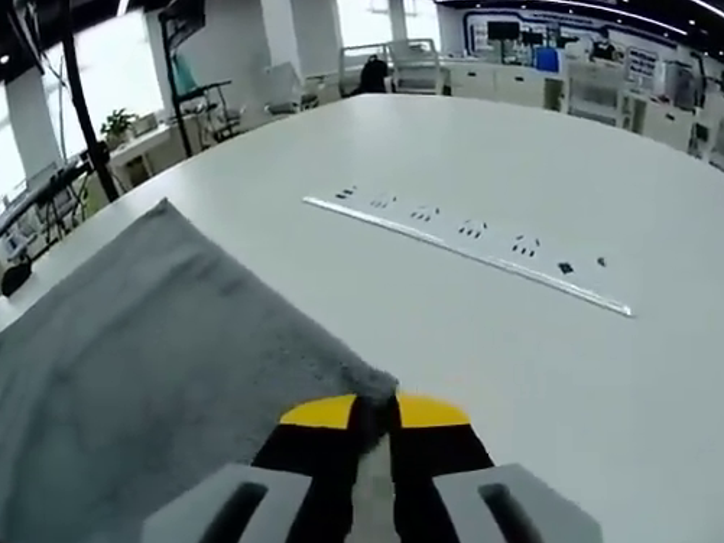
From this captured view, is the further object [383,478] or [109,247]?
[109,247]

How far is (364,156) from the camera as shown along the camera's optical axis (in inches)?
14.28

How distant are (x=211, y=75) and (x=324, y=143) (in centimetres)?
460.0

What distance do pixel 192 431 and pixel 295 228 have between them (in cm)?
17.6

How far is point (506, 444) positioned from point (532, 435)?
0.48 inches

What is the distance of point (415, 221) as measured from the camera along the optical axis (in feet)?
0.75

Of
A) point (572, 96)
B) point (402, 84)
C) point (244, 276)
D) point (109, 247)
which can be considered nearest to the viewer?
point (244, 276)

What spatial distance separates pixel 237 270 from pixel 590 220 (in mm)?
280

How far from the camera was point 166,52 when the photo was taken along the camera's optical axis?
111.5cm

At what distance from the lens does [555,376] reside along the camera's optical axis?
11.6cm

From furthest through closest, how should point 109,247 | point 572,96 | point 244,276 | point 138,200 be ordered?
point 572,96 > point 138,200 > point 109,247 > point 244,276

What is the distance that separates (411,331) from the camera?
0.15 meters

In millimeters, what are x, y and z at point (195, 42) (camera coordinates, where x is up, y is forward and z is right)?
(3319, 3029, -2462)

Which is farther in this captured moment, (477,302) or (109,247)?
(109,247)

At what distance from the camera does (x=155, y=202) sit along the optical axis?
0.38 m

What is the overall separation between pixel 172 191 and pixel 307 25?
4323 mm

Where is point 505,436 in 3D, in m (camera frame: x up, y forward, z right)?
(-0.068, 0.101, 0.057)

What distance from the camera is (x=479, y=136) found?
0.39 m

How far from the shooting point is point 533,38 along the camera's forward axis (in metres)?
3.60

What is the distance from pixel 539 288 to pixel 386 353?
98 millimetres

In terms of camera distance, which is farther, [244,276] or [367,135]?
[367,135]

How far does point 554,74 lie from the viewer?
1818mm

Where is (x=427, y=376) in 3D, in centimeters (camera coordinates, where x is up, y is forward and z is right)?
(-4.8, 13.1, 2.9)
